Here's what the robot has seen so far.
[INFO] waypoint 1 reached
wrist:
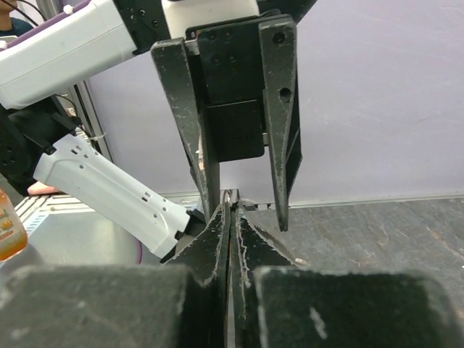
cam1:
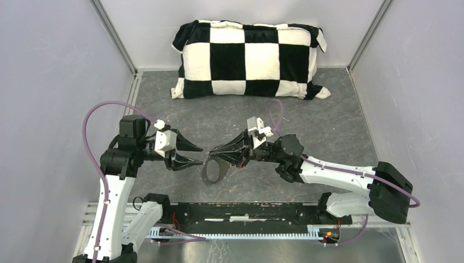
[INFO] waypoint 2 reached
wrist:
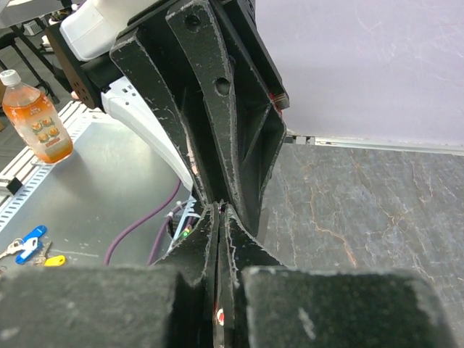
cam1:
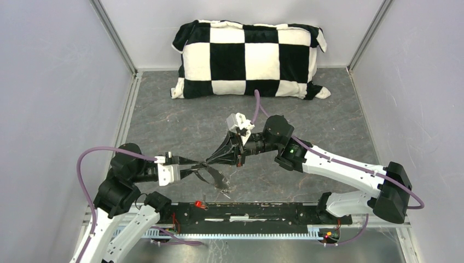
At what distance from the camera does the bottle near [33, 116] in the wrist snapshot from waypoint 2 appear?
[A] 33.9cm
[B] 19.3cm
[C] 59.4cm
C
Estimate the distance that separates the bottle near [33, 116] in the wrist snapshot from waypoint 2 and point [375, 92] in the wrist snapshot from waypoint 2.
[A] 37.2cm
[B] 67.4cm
B
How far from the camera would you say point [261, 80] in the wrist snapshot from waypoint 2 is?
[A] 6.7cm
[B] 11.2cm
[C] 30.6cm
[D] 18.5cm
D
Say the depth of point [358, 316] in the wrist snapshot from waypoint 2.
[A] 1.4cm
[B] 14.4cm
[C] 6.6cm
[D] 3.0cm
D
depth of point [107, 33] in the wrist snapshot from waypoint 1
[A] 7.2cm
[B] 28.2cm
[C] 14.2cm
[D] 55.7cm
B
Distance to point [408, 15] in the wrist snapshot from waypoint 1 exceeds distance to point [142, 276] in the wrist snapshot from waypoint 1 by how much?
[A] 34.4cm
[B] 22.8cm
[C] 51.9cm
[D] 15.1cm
C
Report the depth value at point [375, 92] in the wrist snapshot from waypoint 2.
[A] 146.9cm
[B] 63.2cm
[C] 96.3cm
B
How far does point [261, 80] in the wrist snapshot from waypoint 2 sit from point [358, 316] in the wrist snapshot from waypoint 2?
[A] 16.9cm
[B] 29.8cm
A
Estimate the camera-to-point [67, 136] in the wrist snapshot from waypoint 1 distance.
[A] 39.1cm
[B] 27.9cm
A
